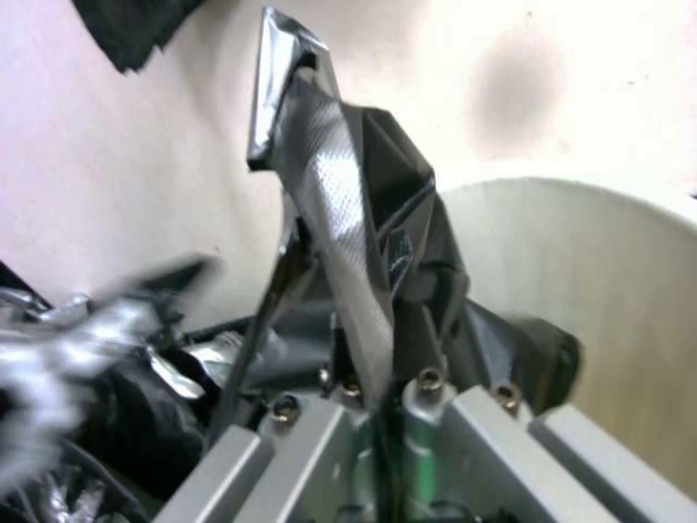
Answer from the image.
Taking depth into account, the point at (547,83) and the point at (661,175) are 7.6in apart.
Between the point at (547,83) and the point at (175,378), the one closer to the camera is the point at (547,83).
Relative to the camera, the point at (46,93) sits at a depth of 16.4in.
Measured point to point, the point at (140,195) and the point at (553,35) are 21.0in apart.
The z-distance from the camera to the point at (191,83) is 16.0in.
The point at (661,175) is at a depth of 17.3in.
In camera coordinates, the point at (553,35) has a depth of 14.2in.
